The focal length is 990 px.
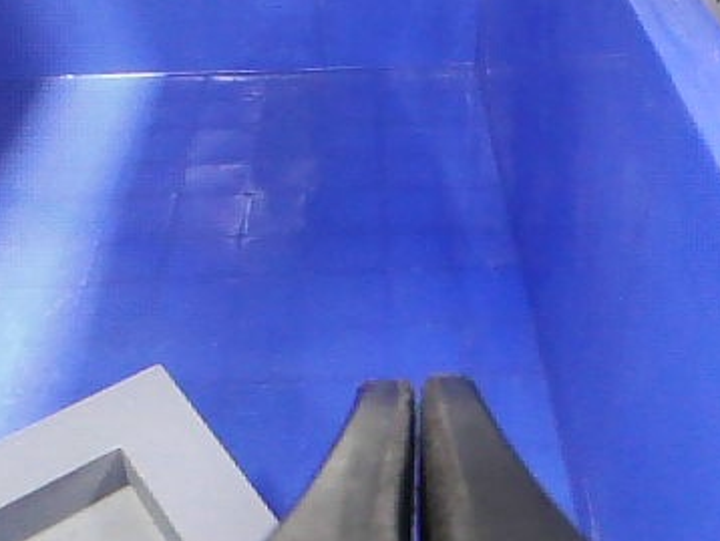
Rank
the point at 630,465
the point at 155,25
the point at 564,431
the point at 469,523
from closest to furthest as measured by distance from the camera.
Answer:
1. the point at 469,523
2. the point at 630,465
3. the point at 564,431
4. the point at 155,25

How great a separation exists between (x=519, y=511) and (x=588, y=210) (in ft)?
0.74

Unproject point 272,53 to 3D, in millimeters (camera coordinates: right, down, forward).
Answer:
(-49, -121, 552)

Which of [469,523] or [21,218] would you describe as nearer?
[469,523]

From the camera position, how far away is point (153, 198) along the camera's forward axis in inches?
18.52

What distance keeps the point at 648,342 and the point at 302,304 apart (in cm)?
18.8

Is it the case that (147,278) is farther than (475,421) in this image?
Yes

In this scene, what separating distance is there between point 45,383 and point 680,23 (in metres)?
0.26

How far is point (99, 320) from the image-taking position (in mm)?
404

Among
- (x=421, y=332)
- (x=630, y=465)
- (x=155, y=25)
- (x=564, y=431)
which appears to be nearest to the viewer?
(x=630, y=465)

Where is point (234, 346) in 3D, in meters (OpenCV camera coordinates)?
(-0.048, 0.029, 0.389)

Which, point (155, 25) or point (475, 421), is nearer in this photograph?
point (475, 421)

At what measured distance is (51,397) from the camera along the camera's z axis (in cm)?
37.2

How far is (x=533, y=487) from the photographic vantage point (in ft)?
0.30

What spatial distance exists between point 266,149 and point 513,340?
180mm

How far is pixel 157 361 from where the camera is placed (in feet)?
1.26

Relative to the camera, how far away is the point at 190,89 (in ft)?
1.79

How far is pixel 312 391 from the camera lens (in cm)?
36.8

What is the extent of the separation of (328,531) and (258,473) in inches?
10.29

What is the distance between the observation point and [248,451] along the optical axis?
347 millimetres

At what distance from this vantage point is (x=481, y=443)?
0.10 m

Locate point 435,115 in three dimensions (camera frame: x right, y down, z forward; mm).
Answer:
(39, -81, 516)

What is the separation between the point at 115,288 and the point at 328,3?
207 mm
